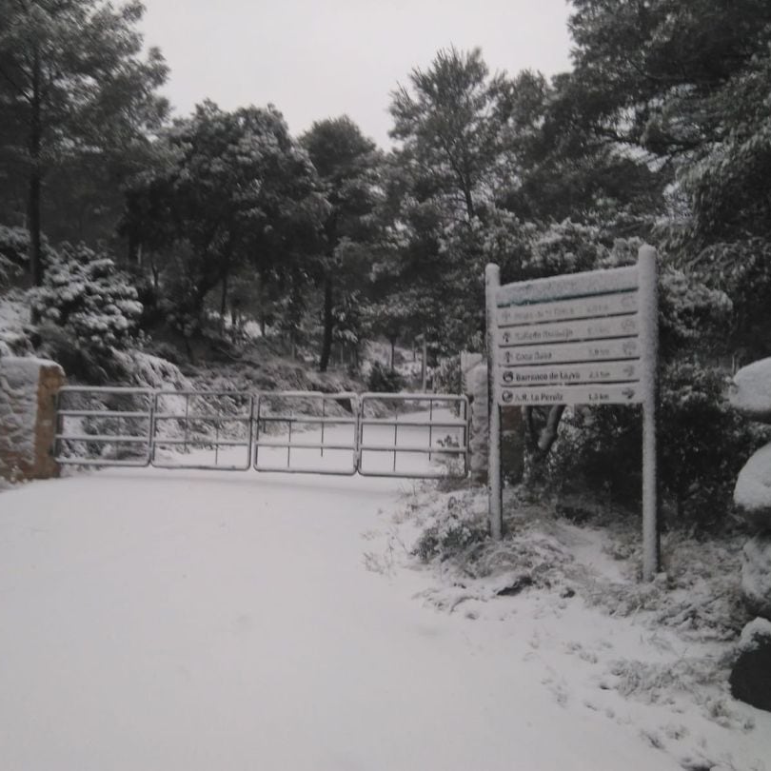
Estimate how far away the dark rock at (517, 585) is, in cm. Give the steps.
Edge pixels: (497, 596), (530, 576)
Actual size ≈ 26.8 cm
Size in pixels = sqrt((530 - 497)^2 + (596 - 576)^2) = 39 px
Focal length ≈ 560 px
Distance from the camera = focal length * actual size / size in pixels = 560 * 26.8 / 39 = 384.8 cm
